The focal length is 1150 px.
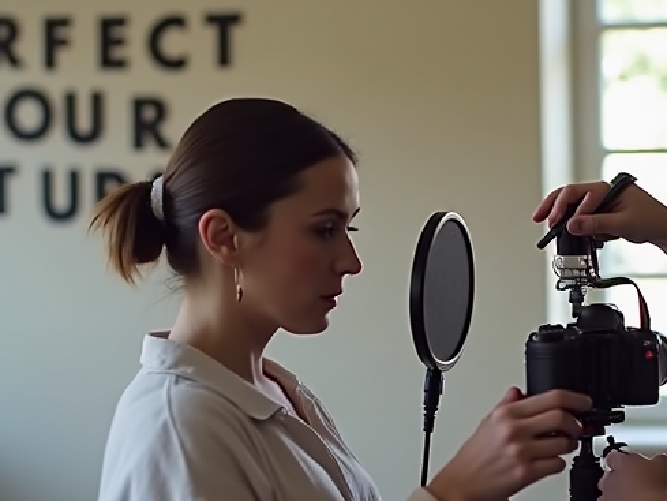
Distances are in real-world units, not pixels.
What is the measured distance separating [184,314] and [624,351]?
482mm

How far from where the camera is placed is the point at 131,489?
105cm

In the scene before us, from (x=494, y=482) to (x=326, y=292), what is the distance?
322mm

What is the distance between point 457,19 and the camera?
8.85 feet

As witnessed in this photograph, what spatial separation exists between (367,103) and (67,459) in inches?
45.7

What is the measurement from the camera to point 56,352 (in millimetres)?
2961

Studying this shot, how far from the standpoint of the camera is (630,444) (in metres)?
2.63

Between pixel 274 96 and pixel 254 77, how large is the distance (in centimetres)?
7

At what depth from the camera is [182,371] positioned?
1157 mm

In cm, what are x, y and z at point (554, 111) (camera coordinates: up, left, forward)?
(34, -53, 275)

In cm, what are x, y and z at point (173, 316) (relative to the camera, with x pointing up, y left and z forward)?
(-16, 38, 284)

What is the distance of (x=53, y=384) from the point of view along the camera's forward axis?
117 inches

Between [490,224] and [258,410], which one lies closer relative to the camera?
[258,410]

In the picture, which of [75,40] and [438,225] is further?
[75,40]

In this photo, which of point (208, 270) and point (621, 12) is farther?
point (621, 12)

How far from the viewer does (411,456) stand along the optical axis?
2.73 meters

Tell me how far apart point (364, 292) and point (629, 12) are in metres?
1.00

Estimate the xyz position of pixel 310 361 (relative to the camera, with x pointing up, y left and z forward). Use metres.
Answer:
(-0.27, 0.05, 2.78)

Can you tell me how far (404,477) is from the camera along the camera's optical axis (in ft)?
8.96

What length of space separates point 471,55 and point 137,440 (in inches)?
70.5

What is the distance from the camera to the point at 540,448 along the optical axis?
1031 millimetres
